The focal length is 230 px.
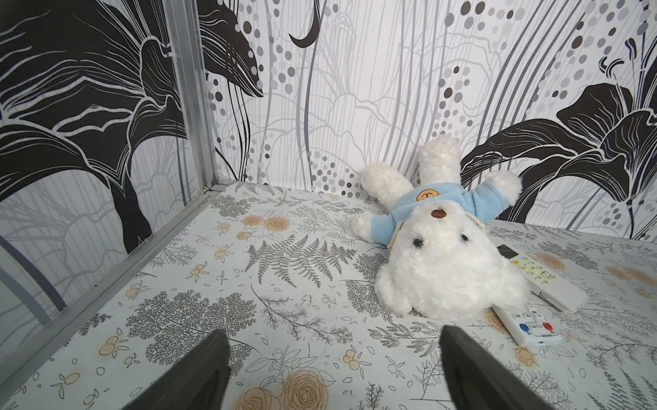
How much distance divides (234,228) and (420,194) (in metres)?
0.290

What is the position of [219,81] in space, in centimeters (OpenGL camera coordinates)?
(-21.1, 21.9, -43.4)

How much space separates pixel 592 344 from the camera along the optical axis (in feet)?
0.911

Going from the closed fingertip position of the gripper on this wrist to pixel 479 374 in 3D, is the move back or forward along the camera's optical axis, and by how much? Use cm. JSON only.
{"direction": "back", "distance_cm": 2.5}

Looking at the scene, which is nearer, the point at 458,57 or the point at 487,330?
the point at 487,330

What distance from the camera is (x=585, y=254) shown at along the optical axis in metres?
0.445

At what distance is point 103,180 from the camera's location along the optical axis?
0.301 meters

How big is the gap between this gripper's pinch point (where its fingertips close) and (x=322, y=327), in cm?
17.0

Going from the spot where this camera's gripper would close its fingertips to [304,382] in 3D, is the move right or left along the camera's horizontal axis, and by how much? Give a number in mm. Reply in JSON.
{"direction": "left", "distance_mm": 25}

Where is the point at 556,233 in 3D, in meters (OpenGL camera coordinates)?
(0.482, -0.055, -0.500)

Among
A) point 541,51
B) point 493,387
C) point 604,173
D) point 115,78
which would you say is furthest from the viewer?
point 604,173

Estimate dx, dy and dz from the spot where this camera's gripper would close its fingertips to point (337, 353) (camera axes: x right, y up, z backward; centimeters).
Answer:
(0.4, -8.6, -13.3)

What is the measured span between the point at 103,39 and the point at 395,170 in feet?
1.468

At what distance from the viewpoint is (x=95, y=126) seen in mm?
281

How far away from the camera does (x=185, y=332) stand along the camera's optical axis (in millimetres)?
225

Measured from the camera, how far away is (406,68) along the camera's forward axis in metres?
0.408

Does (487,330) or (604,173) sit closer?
(487,330)

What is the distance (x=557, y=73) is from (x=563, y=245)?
0.302 meters

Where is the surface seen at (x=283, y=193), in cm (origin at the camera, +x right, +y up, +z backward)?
(-10.0, 2.4, -47.2)

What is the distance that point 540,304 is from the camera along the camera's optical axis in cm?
31.2

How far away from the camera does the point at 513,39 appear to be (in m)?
0.379

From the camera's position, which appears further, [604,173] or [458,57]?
[604,173]

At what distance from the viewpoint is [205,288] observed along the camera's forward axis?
0.270 m

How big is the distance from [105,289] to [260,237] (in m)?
0.182

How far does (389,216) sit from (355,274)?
0.099 meters

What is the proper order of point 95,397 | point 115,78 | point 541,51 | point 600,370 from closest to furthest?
point 95,397
point 600,370
point 115,78
point 541,51

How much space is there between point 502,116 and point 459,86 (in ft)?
0.337
